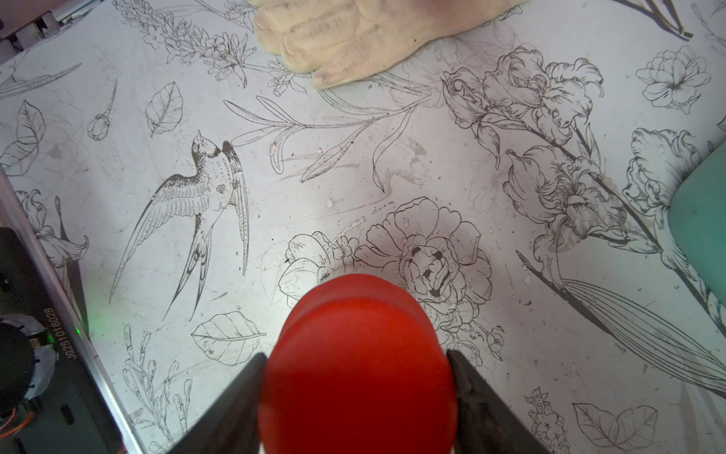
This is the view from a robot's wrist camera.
1. The spot at pixel (209, 204): how much farther than the spot at pixel (463, 401)?
A: 13.8 centimetres
B: 27.6 centimetres
A
2. From this vantage point, how far off is the spot at pixel (630, 118)?
A: 22.6 centimetres
B: 11.7 centimetres
A
3. How far from the camera would you say the spot at pixel (100, 31) is?
A: 8.2 centimetres
B: 13.9 centimetres
C: 23.6 centimetres
D: 40.1 centimetres
C
4. depth of the spot at pixel (564, 432)
A: 10.6 centimetres
B: 20.0 centimetres
C: 71.2 centimetres
D: 37.7 centimetres
B
5. How far does the spot at pixel (83, 289) lie from the point of view of this shot?
A: 8.9 centimetres
B: 32.9 centimetres
C: 21.3 centimetres
D: 13.8 centimetres
C
6. I'm wondering how far the spot at pixel (564, 432) is from the spot at pixel (630, 118).
A: 2.4 centimetres
B: 11.6 centimetres
C: 5.3 centimetres
D: 25.4 centimetres
D
